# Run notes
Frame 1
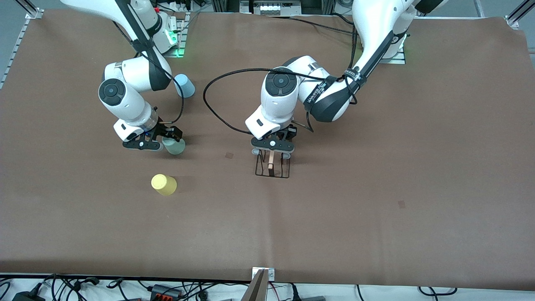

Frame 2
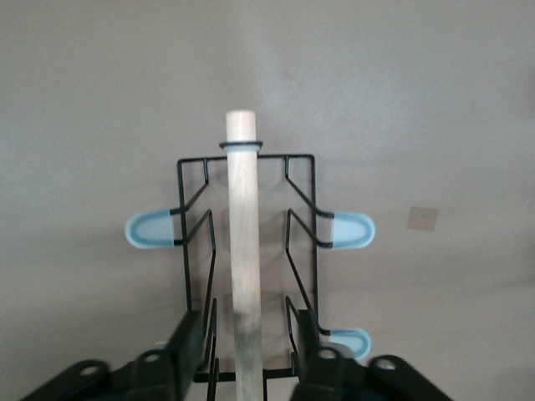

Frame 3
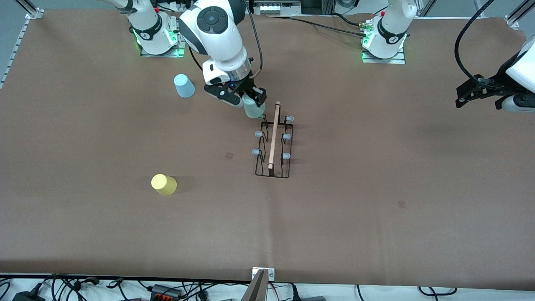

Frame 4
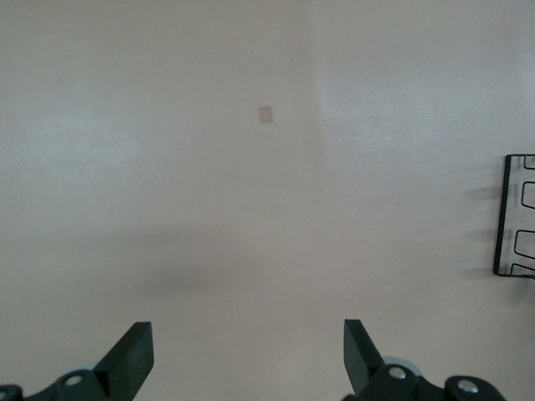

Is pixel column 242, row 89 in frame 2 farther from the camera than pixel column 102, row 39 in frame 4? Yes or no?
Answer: no
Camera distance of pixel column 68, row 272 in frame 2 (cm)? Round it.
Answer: approximately 32cm
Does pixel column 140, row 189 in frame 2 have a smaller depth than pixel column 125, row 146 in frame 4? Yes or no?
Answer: yes
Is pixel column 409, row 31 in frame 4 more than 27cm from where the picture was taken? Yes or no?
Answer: yes
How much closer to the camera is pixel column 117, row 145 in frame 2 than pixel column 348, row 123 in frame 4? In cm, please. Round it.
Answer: 27cm
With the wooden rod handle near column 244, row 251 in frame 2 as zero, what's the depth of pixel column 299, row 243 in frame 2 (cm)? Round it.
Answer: approximately 17cm
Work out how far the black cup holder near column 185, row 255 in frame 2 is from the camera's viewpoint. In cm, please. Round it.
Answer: approximately 32cm
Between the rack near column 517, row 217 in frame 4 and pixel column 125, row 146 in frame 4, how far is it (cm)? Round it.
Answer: approximately 74cm
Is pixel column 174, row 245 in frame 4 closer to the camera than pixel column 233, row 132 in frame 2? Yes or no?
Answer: no
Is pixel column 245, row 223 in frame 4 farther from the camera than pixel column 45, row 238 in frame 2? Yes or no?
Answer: yes
